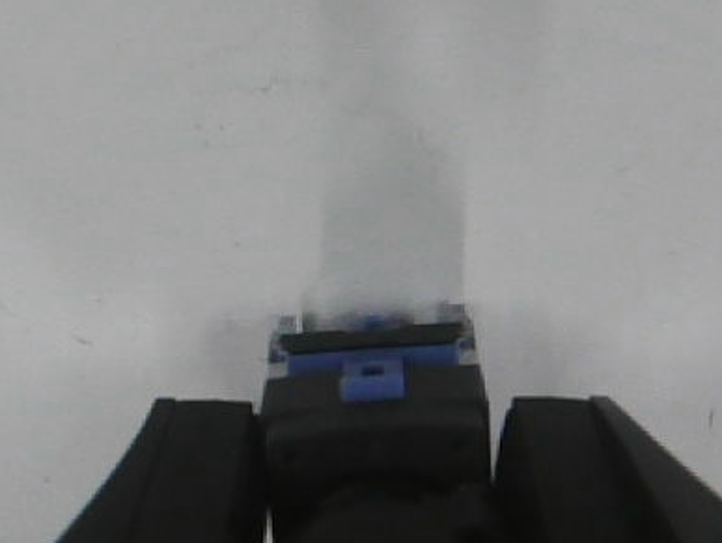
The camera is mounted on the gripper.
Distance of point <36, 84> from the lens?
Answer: 14.6 centimetres.
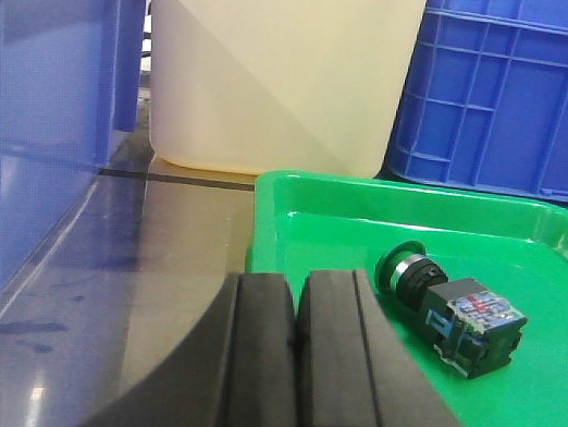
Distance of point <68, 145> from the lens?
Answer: 34.1 centimetres.
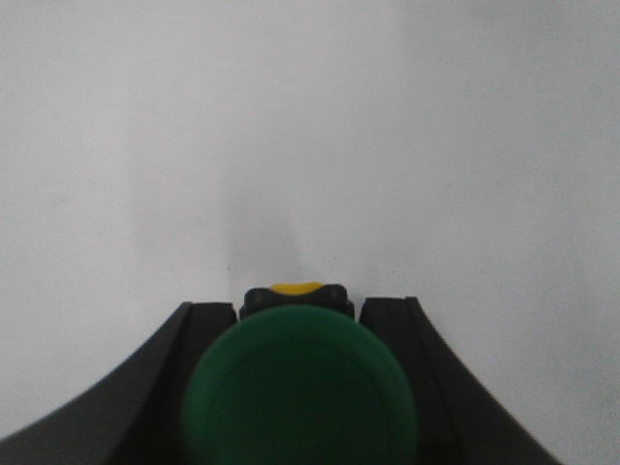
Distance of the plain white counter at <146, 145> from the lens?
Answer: 16.2 centimetres.
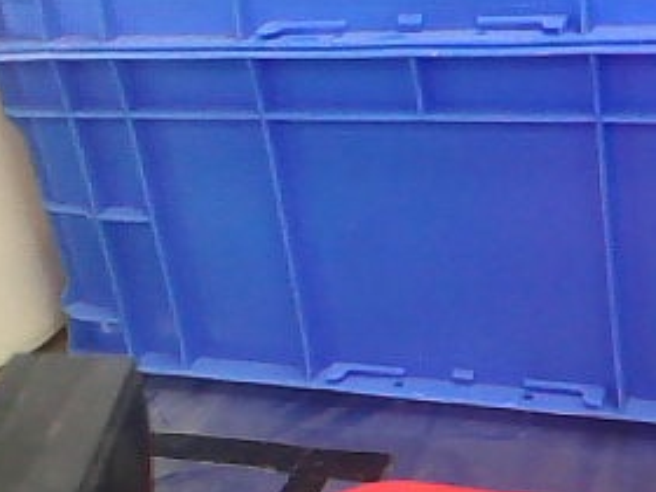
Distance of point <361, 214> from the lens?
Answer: 47.7 centimetres.
